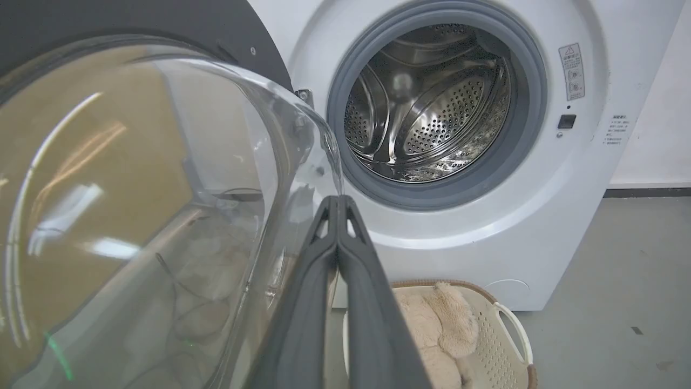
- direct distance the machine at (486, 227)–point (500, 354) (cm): 22.7
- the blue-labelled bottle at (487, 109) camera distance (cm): not in this picture
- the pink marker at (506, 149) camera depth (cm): not visible
